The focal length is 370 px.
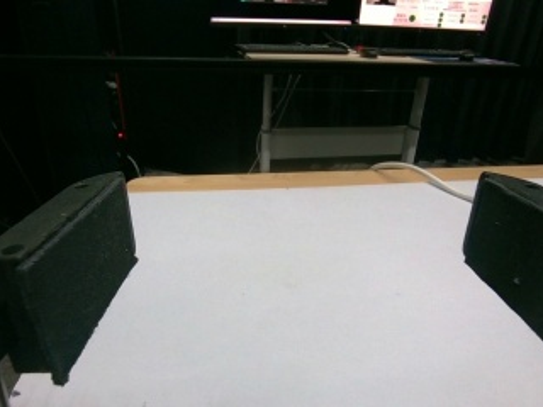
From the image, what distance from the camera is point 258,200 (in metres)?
0.426

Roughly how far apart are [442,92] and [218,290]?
2.412m

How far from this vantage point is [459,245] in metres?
0.349

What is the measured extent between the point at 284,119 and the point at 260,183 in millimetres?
1769

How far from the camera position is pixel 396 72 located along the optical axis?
3.342 ft

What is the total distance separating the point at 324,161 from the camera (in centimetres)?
199.1

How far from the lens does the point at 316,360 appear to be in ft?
0.730

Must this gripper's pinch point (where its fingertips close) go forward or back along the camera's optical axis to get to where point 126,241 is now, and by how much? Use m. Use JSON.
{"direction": "back", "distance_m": 0.018}

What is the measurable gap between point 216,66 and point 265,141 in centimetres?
86.7

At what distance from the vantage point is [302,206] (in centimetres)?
41.7

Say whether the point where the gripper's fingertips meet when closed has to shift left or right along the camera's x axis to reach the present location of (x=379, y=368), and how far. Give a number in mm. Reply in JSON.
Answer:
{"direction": "right", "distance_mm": 54}

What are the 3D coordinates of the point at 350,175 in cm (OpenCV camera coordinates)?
(11.1, -3.9, 51.6)

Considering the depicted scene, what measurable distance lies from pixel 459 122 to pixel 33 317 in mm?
2653

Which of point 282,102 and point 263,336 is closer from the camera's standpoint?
point 263,336

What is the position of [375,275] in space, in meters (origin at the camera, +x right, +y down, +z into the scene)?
(0.086, 0.059, 0.302)

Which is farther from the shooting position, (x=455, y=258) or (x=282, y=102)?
(x=282, y=102)

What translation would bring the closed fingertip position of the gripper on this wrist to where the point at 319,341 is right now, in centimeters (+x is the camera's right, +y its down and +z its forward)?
(2.1, 8.6, 12.4)

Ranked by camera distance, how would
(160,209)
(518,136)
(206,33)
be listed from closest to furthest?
(160,209)
(206,33)
(518,136)

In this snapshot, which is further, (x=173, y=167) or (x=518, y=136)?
(x=518, y=136)

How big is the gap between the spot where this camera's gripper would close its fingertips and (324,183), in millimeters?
379

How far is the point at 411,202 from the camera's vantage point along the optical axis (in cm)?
43.3

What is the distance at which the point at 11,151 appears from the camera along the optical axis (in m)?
1.156

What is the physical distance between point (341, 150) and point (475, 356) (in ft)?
5.724

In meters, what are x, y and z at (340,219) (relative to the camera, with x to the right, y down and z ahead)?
(0.072, 0.017, 0.388)

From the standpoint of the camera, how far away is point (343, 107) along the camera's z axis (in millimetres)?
2181

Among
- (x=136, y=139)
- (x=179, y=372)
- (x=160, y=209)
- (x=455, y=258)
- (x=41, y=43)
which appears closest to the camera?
(x=179, y=372)

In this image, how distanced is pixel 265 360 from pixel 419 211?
27.2cm
